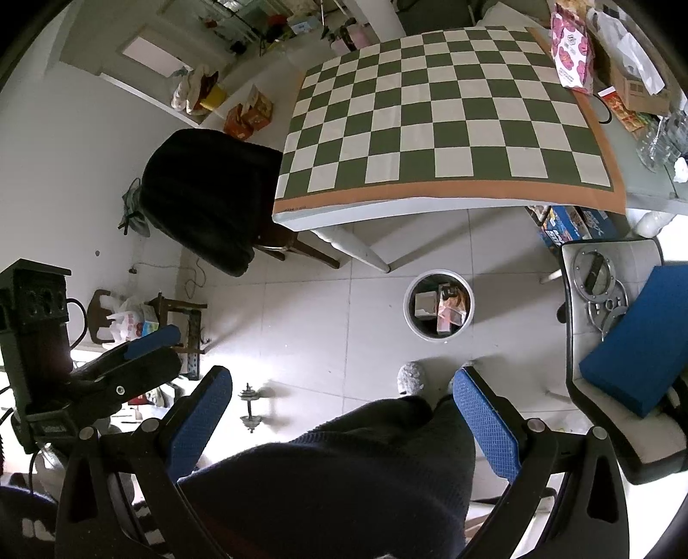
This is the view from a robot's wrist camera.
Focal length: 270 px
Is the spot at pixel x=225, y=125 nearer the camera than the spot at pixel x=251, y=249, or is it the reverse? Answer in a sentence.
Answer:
Checking the spot at pixel x=225, y=125 against the spot at pixel x=251, y=249, the one with less depth is the spot at pixel x=251, y=249.
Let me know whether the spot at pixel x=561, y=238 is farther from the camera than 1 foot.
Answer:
yes
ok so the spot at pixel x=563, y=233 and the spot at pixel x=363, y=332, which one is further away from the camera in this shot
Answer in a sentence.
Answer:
Between the spot at pixel x=563, y=233 and the spot at pixel x=363, y=332, the more distant from the lens is the spot at pixel x=363, y=332.
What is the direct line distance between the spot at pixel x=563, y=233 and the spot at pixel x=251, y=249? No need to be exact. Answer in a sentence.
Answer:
The distance from the spot at pixel x=563, y=233 to the spot at pixel x=251, y=249 is 4 feet.
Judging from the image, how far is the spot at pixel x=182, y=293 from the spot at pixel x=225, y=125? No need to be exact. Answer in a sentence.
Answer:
Going straight from the spot at pixel x=182, y=293 to the spot at pixel x=225, y=125 covers 5 feet.
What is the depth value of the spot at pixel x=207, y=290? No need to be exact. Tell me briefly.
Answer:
The depth of the spot at pixel x=207, y=290 is 6 feet.
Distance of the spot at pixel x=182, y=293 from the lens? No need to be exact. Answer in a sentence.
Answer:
Relative to the camera, the spot at pixel x=182, y=293 sits at a depth of 7 feet.
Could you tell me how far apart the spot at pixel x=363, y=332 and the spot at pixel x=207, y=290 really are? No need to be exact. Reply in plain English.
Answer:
Straight-line distance, the spot at pixel x=363, y=332 to the spot at pixel x=207, y=290: 4 feet.
